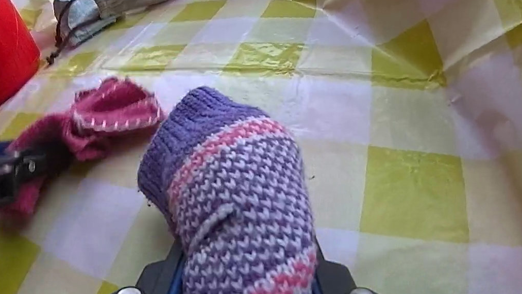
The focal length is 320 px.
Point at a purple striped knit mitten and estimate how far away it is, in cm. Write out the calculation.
Pixel: (236, 223)
Endpoints: (183, 262), (316, 240)
Size in the image = √((316 - 183)² + (262 - 240)²) = 135 px
Physical size ≈ 4.2 cm
Distance = focal length × physical size / size in the image = 320 × 4.2 / 135 = 10.0 cm
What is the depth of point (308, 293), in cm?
8.5
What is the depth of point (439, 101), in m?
0.175
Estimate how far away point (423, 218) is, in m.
0.132
